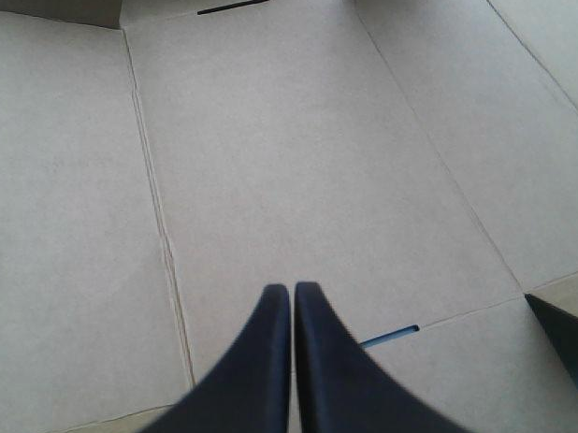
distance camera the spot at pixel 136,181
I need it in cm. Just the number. 28.9
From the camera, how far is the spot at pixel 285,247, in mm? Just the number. 270
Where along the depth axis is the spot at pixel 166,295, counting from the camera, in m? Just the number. 0.263
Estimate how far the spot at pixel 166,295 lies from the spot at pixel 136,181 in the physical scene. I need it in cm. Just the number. 7.5
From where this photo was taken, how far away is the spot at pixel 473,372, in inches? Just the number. 9.4
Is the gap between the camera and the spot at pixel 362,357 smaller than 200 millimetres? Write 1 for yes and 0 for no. 1
